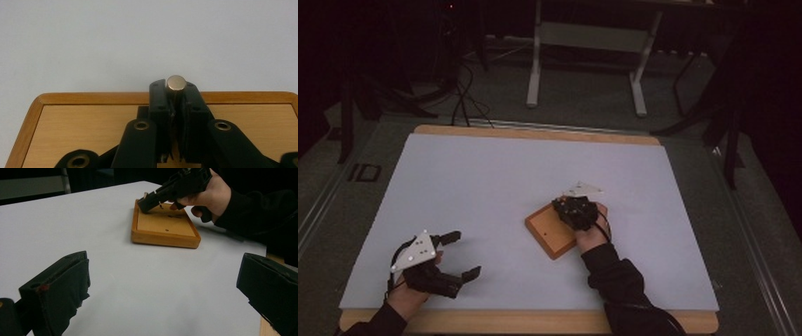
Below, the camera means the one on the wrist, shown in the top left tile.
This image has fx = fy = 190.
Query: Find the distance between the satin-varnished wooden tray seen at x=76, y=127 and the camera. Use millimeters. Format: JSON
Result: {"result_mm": 92}
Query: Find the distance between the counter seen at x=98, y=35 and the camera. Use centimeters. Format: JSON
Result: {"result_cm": 19.3}
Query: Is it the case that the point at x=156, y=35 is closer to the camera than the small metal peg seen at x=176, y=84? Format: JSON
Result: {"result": false}
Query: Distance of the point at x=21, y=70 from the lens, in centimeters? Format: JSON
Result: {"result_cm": 16.8}
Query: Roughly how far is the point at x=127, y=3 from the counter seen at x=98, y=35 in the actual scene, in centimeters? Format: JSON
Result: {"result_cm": 6.5}
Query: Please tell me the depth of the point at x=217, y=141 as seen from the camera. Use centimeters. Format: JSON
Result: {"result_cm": 6.2}
